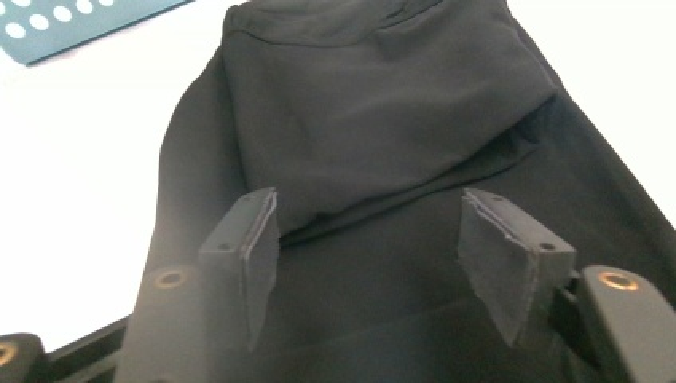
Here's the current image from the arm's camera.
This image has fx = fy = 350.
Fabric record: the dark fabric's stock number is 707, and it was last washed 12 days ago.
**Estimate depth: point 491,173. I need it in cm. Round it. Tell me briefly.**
Estimated at 16 centimetres.

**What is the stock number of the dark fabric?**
The dark fabric's stock number is 707.

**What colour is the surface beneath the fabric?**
White

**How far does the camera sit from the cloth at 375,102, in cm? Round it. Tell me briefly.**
The camera is 20 centimetres from the cloth at 375,102.

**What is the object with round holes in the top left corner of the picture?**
Part of a plastic basket or bin

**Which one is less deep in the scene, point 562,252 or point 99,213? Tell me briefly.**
Point 562,252 is closer.

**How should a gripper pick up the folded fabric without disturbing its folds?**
Pinch it gently through all the folded layers and lift it slowly while keeping it level.

